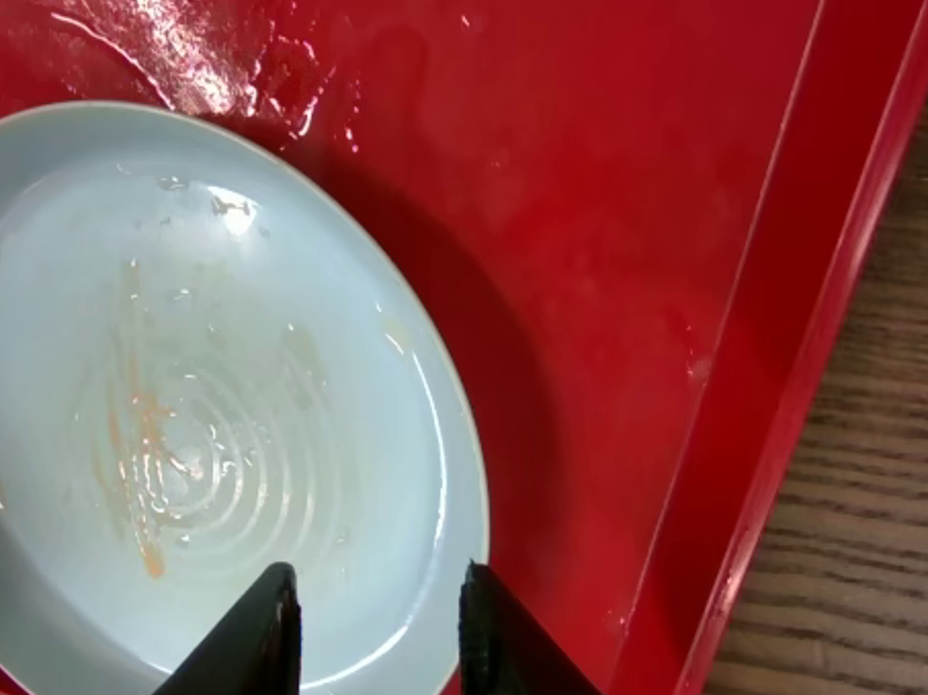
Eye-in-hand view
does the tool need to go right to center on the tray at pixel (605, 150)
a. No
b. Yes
b. Yes
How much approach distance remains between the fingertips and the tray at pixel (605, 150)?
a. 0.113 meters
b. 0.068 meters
b. 0.068 meters
